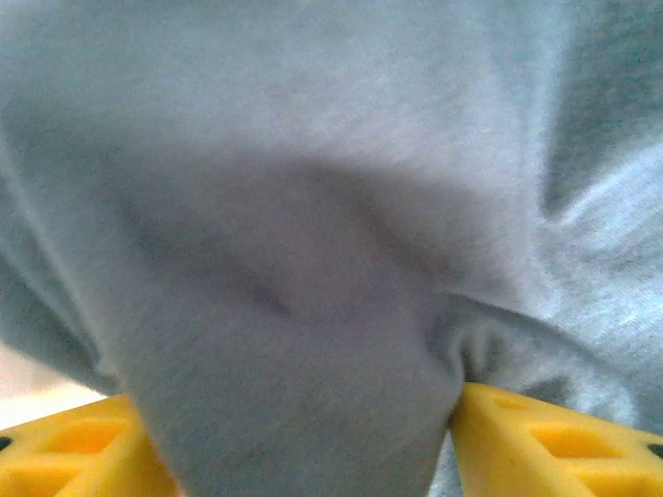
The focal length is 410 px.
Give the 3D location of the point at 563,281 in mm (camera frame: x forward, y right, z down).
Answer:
(90, 53, 6)

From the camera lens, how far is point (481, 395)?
0.083m

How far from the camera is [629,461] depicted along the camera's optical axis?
0.197 feet

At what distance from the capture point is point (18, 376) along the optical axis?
9.6 cm

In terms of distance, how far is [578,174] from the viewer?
0.084 meters

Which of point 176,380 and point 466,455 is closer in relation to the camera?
point 176,380

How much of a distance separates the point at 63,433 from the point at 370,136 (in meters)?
0.076

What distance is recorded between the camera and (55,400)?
99 mm

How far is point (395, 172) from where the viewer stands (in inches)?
3.11

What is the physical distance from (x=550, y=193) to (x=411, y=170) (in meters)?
0.031

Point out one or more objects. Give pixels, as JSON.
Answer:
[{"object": "t-shirt", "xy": [310, 259]}]

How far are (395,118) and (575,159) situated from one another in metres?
0.040

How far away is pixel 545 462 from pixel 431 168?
2.08 inches

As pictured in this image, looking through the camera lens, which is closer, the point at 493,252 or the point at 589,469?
the point at 589,469

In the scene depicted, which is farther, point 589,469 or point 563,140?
point 563,140

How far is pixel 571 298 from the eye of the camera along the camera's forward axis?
0.091 m

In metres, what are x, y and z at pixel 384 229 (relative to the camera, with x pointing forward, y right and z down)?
(0.081, 0.012, -0.004)

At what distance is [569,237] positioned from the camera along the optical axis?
0.286 feet
